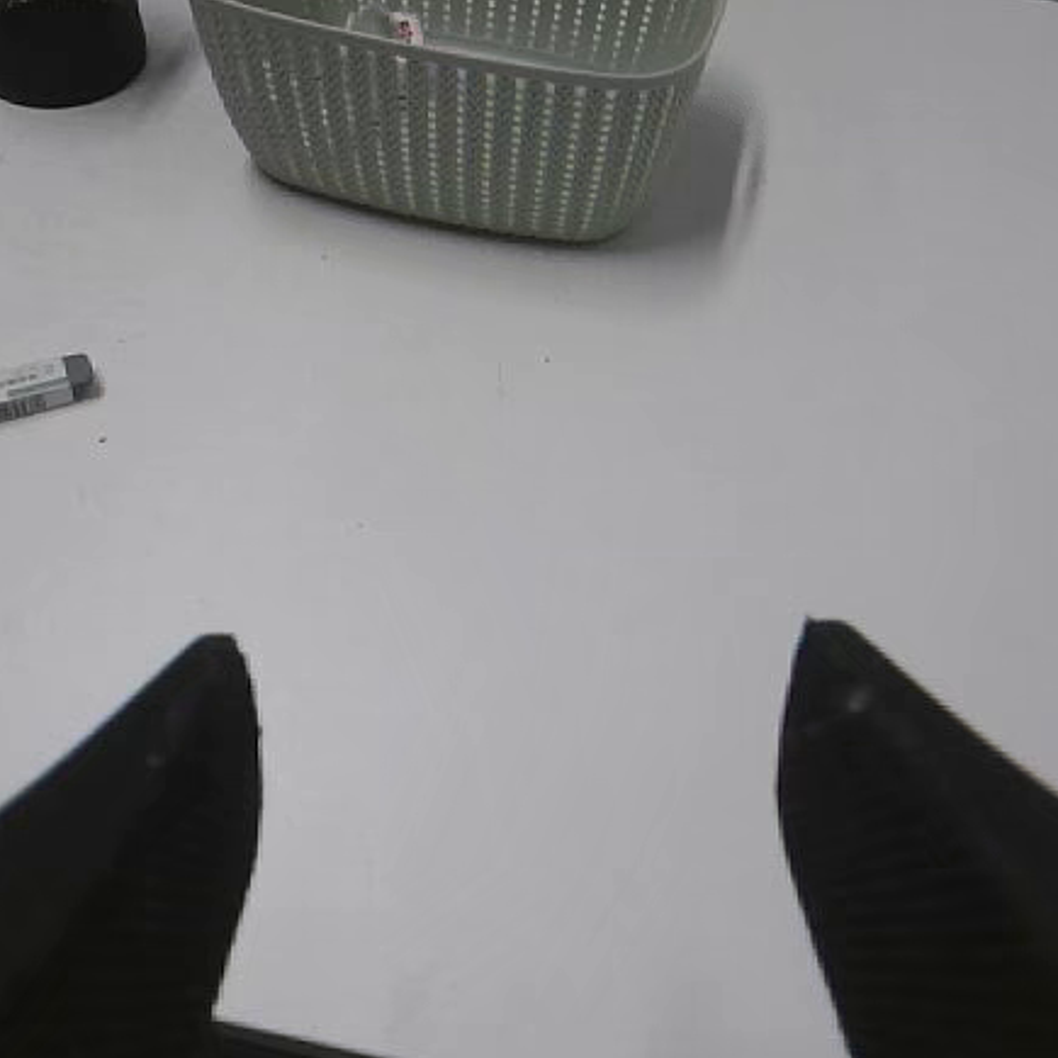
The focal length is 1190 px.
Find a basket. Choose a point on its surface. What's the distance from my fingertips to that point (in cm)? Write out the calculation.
Where the fingertips would meet: pixel (527, 724), depth ≈ 12.1 cm
Basket: pixel (460, 81), depth ≈ 43.7 cm
Forward = object depth - fingertip depth = 43.7 - 12.1 = 31.6 cm
Right of the fingertips ≈ -2.8 cm
Down from the fingertips ≈ -16.9 cm
Distance = √(forward² + right² + down²) = √(31.6² + (-2.8)² + (-16.9)²) = 35.9 cm
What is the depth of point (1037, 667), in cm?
39.7
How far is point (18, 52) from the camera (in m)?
0.522
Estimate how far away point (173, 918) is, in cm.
9.5
